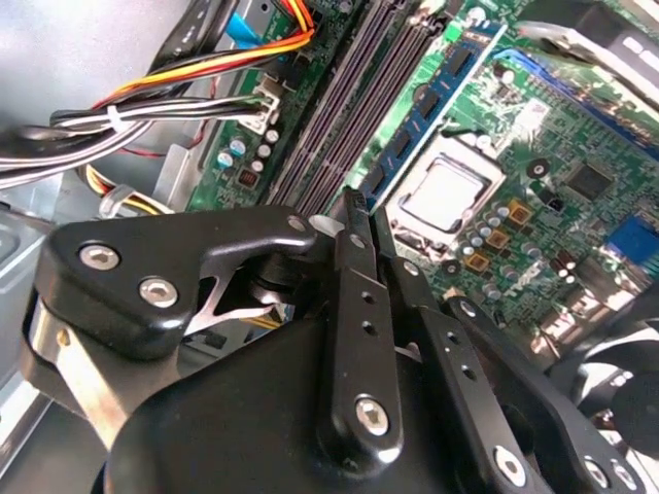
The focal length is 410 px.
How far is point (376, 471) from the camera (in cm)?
6.3
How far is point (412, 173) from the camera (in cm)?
21.3
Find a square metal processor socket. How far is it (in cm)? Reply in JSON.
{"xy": [451, 180], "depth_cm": 21.4}
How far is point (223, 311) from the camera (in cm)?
10.4
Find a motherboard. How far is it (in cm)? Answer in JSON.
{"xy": [495, 122], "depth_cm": 20.3}
